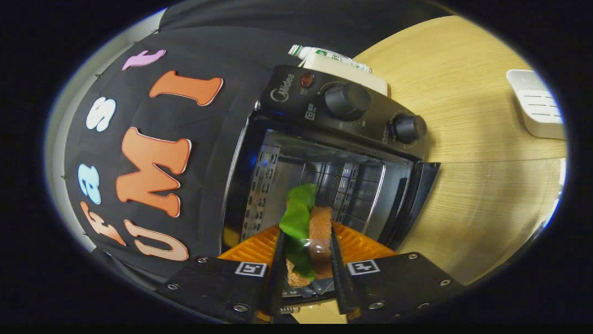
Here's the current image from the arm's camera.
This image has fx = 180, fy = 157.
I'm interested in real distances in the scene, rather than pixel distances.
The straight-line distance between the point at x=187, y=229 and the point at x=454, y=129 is 74 centimeters.
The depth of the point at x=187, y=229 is 52 centimeters.
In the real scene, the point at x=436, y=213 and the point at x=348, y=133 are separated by 13 centimeters, point to point.
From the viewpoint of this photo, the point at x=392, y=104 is 13 centimeters away.
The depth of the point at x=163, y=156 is 48 centimeters.
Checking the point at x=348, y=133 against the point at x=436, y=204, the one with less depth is the point at x=348, y=133.
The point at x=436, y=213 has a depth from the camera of 14 centimeters.
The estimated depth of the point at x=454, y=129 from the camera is 13 centimeters.
